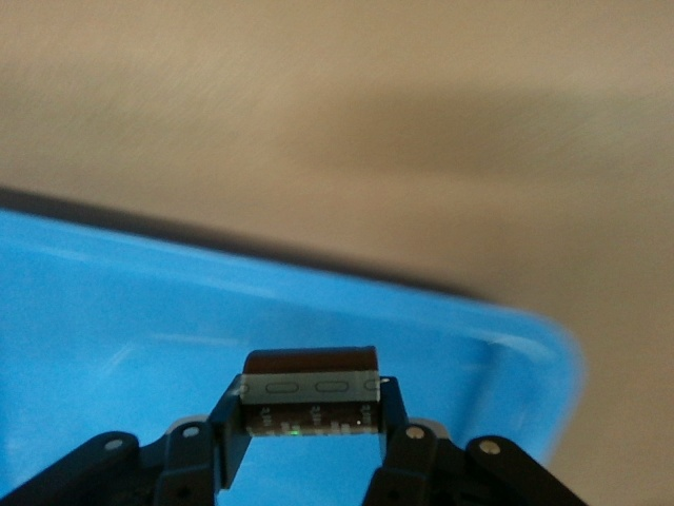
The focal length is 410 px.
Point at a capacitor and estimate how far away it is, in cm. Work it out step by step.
Position in the image: (319, 390)
Endpoints: (240, 394), (379, 390)
Size in the image = √((379 - 240)² + (394 - 390)²) = 139 px
True size ≈ 4.8 cm
Depth = focal length · true size / size in the image = 410 · 4.8 / 139 = 14.2 cm
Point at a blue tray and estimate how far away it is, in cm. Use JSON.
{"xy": [127, 331], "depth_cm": 20.8}
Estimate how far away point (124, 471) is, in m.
0.103
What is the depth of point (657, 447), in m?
0.225
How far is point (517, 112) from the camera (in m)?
0.168
